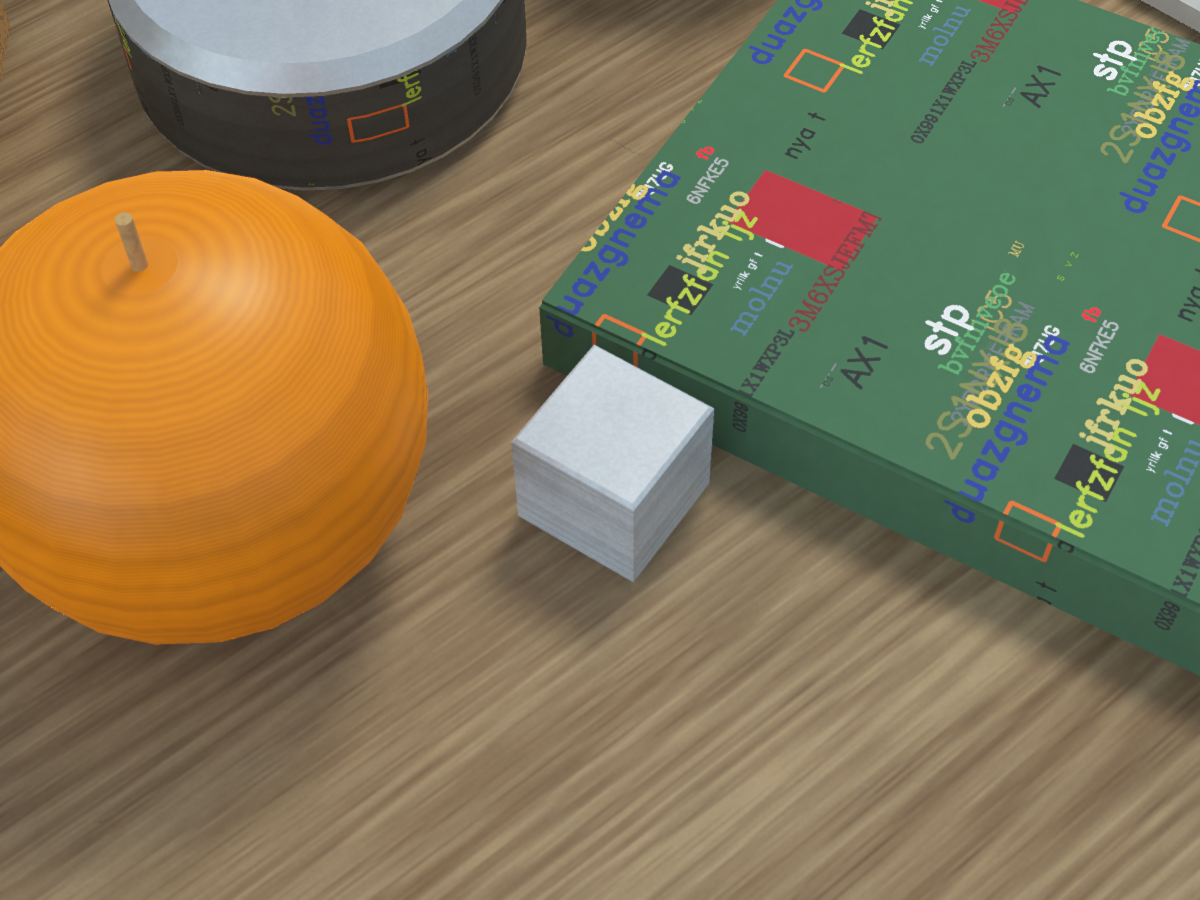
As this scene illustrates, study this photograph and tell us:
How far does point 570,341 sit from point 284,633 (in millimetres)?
75

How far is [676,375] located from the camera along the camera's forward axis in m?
0.32

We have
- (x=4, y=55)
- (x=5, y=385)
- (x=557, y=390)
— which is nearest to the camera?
(x=5, y=385)

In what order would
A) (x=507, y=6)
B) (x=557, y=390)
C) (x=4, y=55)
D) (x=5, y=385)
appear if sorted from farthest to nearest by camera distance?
(x=4, y=55)
(x=507, y=6)
(x=557, y=390)
(x=5, y=385)

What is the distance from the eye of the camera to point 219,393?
255mm

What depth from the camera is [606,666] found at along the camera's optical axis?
30.3 cm

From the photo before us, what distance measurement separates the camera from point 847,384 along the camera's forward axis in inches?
12.34

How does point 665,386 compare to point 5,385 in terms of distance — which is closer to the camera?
point 5,385

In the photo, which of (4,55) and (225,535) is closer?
(225,535)

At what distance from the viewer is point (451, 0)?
0.35 meters

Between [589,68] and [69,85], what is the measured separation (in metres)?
0.11

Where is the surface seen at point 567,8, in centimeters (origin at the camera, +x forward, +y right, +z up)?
(39.6, -0.7, 9.9)

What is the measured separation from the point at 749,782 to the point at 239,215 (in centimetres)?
12.2

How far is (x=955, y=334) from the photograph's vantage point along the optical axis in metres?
0.32

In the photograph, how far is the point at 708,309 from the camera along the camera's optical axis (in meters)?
0.32

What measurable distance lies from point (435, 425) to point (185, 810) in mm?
85

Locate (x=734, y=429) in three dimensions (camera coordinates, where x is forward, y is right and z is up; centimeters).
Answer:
(32.1, 2.4, 0.4)

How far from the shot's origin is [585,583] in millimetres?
313

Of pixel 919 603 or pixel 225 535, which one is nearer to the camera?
pixel 225 535

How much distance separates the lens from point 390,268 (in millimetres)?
354

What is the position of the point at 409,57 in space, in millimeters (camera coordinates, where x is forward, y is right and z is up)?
(342, -37, 76)

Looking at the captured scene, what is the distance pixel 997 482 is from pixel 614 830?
0.09m

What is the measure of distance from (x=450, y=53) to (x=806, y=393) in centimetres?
10.0
